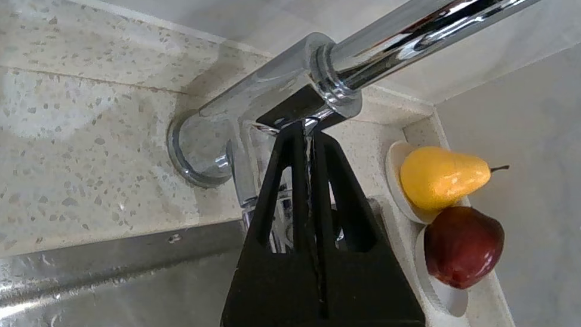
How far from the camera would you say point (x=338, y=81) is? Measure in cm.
About 19.7 cm
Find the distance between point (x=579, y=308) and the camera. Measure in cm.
About 47.1 cm
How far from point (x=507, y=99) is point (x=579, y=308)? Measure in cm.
About 26.1 cm
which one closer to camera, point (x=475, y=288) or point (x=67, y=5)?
Point (x=67, y=5)
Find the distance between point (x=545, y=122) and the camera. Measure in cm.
About 49.7 cm
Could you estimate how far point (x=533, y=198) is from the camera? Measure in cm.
About 50.3 cm
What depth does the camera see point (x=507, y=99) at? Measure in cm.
About 52.4 cm
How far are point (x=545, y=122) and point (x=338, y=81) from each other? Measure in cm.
About 41.8 cm
